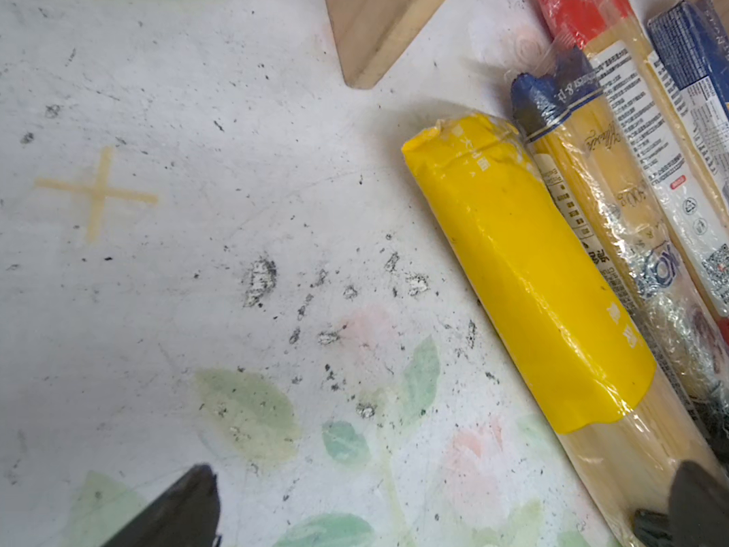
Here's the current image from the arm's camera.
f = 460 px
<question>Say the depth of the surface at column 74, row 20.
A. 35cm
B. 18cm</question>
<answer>B</answer>
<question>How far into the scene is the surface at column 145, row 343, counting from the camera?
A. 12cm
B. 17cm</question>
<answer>B</answer>
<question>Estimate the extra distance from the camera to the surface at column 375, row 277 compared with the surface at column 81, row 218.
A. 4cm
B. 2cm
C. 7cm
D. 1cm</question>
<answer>A</answer>
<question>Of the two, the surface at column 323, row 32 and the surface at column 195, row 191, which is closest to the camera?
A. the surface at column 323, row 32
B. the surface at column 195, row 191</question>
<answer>B</answer>
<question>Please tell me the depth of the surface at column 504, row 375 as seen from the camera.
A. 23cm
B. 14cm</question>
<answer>A</answer>
